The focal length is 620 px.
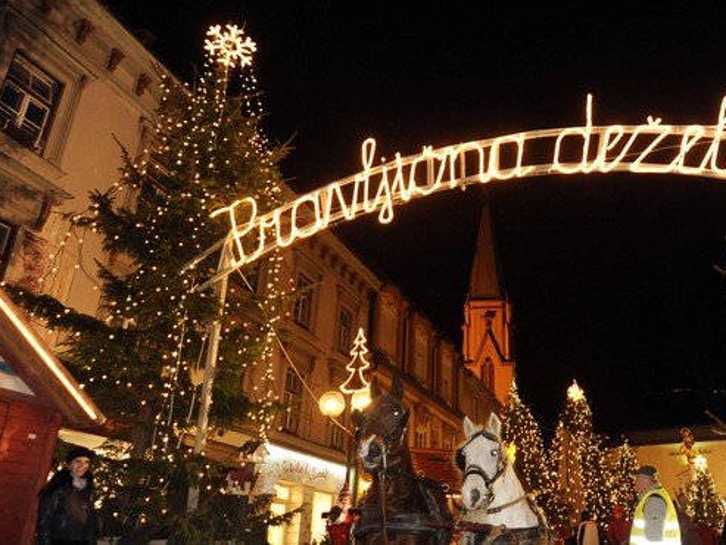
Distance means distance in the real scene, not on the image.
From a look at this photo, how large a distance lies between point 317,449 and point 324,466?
957 mm

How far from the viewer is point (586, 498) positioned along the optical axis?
1688 inches

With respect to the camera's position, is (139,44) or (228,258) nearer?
(228,258)

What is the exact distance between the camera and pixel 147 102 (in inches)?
662

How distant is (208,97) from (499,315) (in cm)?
4712

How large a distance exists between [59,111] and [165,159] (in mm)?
3827

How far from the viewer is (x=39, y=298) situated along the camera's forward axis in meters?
10.4

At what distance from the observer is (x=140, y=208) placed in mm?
11789

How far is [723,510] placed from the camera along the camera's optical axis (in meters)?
44.2

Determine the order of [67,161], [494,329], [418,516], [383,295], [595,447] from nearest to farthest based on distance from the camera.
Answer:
[418,516]
[67,161]
[383,295]
[595,447]
[494,329]

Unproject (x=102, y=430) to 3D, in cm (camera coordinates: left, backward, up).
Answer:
(535, -1279, -325)

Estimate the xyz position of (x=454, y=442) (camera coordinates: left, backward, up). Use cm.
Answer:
(-557, -3766, -1036)

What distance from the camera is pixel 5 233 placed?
1306 cm

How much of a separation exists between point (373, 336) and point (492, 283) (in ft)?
110

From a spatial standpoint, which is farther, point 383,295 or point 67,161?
point 383,295

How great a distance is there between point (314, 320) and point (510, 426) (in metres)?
16.1

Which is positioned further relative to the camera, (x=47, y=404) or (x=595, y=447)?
(x=595, y=447)

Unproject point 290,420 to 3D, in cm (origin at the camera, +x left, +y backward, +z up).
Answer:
(252, -2170, -518)

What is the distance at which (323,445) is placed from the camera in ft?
76.8

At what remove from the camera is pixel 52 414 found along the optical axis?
778 cm

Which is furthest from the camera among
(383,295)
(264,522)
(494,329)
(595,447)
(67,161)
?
(494,329)

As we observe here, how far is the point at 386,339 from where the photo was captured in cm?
2983

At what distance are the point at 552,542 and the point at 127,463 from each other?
6.46 meters
